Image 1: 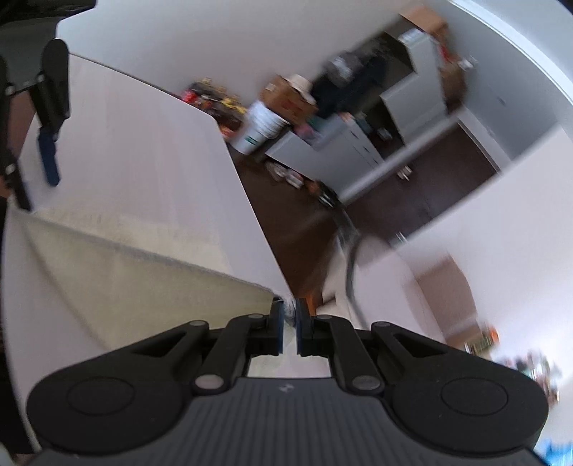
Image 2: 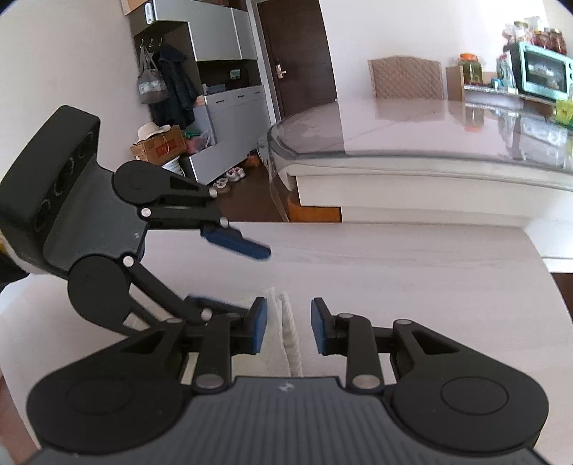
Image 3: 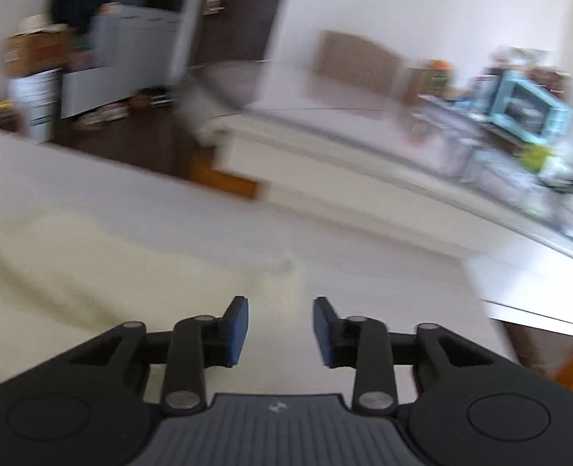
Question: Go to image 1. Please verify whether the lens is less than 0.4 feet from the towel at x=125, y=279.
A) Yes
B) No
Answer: B)

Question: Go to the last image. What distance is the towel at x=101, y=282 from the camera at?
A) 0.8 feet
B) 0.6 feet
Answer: B)

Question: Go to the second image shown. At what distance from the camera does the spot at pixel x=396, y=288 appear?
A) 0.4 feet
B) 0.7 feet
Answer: B)

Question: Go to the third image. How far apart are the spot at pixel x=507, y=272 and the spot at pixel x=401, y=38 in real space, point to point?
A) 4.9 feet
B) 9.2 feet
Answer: A)

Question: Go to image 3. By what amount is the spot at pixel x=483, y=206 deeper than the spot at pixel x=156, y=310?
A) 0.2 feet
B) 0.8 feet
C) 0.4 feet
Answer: C)

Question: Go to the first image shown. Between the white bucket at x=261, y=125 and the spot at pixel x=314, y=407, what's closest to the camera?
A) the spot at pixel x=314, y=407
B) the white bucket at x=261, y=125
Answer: A)

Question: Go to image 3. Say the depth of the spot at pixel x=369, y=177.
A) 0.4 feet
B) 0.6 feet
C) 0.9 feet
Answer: C)

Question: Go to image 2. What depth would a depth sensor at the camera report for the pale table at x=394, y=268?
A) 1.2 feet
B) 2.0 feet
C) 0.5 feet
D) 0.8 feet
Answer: D)

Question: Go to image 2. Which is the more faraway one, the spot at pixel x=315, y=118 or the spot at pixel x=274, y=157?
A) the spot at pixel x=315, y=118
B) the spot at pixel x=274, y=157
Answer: A)

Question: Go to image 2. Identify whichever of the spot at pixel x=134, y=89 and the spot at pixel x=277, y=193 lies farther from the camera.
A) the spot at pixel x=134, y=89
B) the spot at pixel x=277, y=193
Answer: A)

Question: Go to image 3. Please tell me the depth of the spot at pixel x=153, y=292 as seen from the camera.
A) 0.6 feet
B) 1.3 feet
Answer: A)

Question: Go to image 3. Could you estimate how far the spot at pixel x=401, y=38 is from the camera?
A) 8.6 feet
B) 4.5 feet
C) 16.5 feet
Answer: B)

